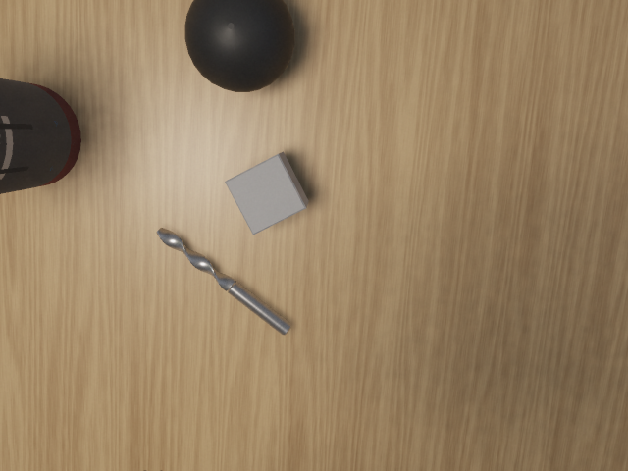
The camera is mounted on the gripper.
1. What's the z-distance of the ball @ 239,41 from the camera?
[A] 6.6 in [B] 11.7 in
[B]
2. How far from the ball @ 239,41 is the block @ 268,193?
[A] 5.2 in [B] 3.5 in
[B]
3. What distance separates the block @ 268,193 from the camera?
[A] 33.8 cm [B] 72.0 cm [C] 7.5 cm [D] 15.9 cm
[A]
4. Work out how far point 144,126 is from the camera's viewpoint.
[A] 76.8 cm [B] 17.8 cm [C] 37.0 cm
[C]
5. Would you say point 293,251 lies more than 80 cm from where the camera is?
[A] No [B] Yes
[A]
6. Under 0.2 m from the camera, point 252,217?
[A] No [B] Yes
[A]
